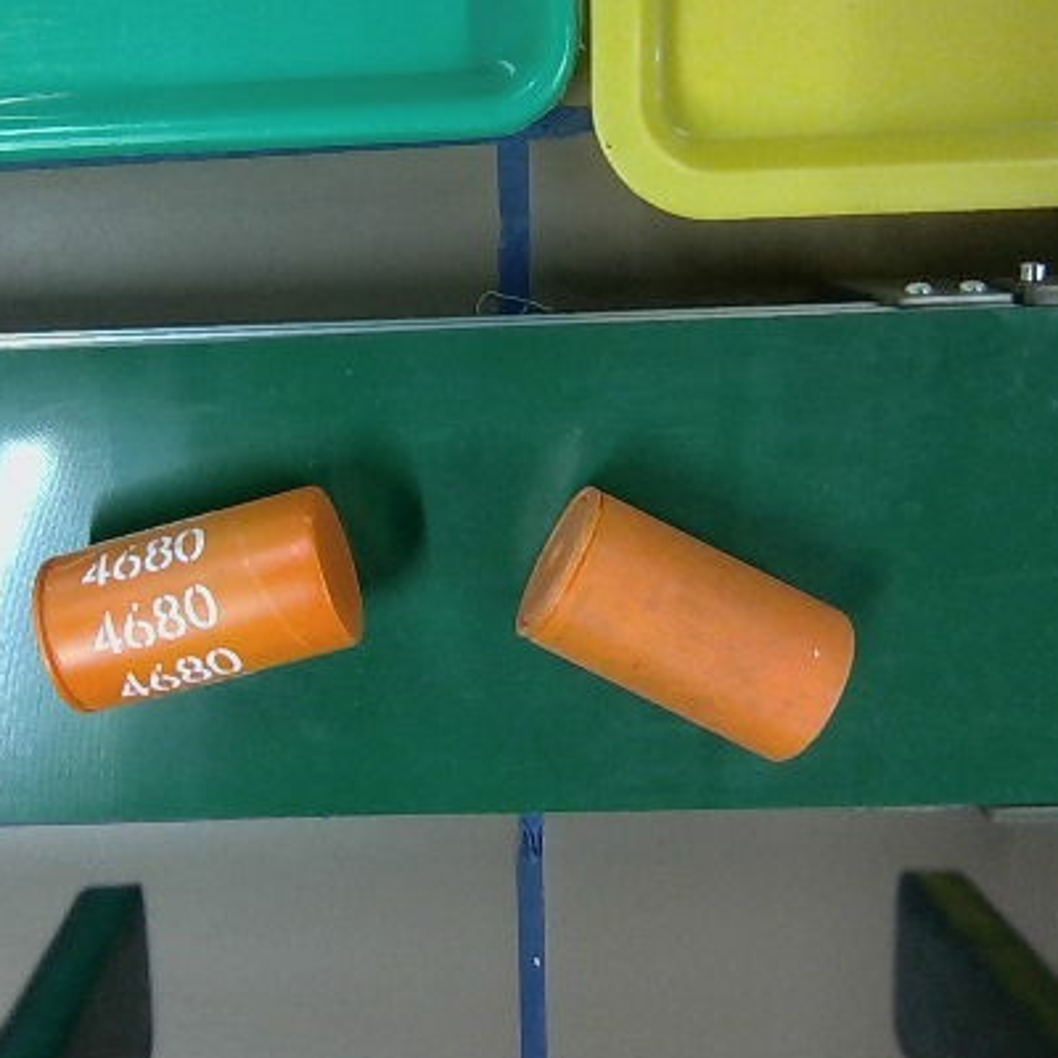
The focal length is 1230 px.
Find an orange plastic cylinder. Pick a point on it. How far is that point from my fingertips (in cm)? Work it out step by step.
Where the fingertips would meet: pixel (513, 906), depth: about 16.0 cm
Orange plastic cylinder: pixel (662, 614), depth: about 32.4 cm
Forward = object depth - fingertip depth = 32.4 - 16.0 = 16.4 cm
Right of the fingertips: about 5.1 cm
Down from the fingertips: about -1.8 cm
Total distance = sqrt(forward^2 + right^2 + down^2) = sqrt(16.4^2 + 5.1^2 + (-1.8)^2) = 17.3 cm
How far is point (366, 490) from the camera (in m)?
0.355
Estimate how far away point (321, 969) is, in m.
0.471
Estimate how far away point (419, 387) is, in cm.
34.7
